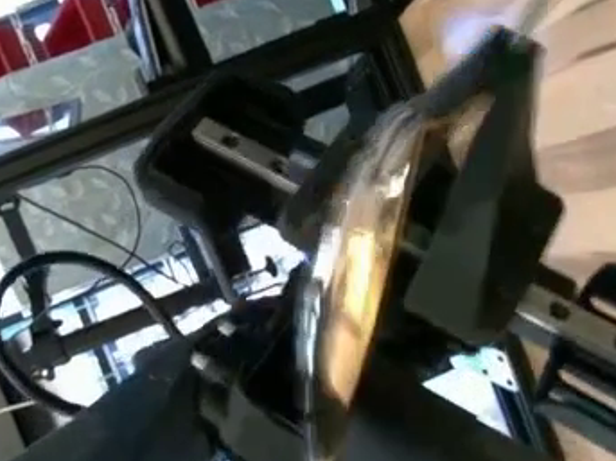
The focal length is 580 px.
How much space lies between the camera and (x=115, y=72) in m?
2.454

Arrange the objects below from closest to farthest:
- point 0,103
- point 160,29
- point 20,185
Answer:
point 20,185, point 160,29, point 0,103

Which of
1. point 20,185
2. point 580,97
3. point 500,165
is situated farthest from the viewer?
point 20,185

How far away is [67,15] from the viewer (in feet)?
8.453

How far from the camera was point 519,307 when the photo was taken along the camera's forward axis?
20.0cm

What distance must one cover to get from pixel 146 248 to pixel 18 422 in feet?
8.651

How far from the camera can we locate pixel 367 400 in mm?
85

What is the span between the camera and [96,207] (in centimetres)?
111.8

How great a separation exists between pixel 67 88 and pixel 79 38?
1.013 feet

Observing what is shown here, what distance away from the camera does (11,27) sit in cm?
253.4

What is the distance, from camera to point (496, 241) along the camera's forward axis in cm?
17.4

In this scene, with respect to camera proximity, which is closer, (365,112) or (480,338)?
(480,338)

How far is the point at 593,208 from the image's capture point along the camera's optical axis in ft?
1.727

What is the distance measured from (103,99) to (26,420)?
1985 millimetres

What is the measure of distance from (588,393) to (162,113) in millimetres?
555

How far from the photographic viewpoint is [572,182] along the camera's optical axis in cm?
54.0

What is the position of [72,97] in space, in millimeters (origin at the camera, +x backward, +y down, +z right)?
(-2421, -579, -1018)

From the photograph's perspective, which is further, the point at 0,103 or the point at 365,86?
the point at 0,103

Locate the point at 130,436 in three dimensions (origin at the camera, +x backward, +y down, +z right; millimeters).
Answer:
(-63, 24, -20)

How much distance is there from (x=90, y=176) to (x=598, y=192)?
0.901 metres

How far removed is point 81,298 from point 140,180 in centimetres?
100.8

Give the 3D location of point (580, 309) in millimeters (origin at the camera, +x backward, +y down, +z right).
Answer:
(-201, 26, 86)

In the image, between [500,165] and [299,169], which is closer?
[500,165]
